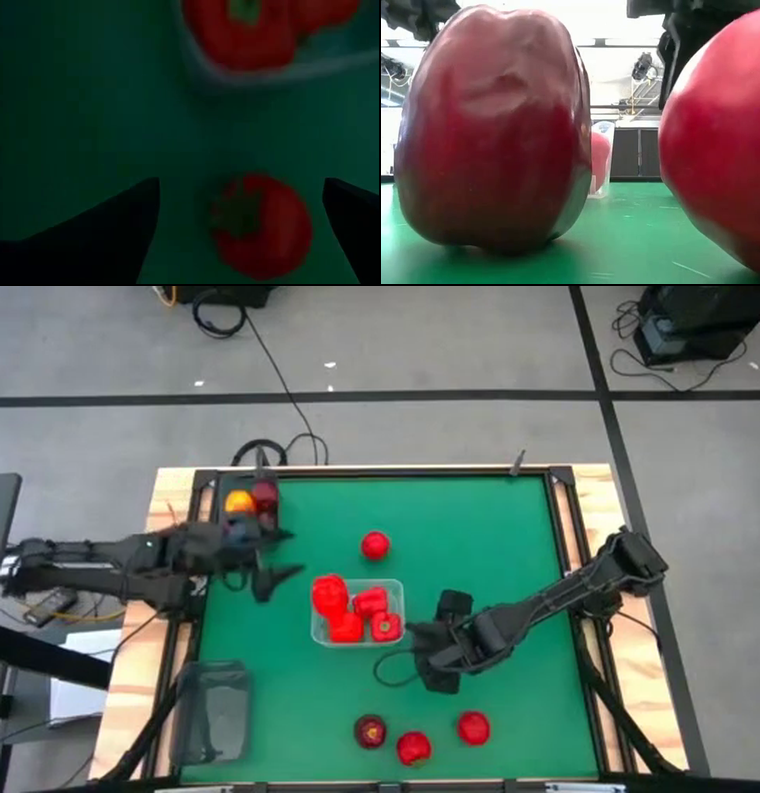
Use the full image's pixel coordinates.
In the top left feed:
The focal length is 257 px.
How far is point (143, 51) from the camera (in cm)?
19.8
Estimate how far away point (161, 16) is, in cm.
20.4
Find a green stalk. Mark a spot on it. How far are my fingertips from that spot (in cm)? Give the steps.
Where the fingertips would meet: pixel (244, 187), depth ≈ 10.9 cm
Green stalk: pixel (238, 213), depth ≈ 15.6 cm
Forward = object depth - fingertip depth = 15.6 - 10.9 = 4.7 cm
Right of the fingertips ≈ 0.0 cm
Down from the fingertips ≈ 2.4 cm
Straight-line distance = √(forward² + right² + down²) = √(4.7² + 0.0² + 2.4²) = 5.3 cm
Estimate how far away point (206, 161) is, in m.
0.204
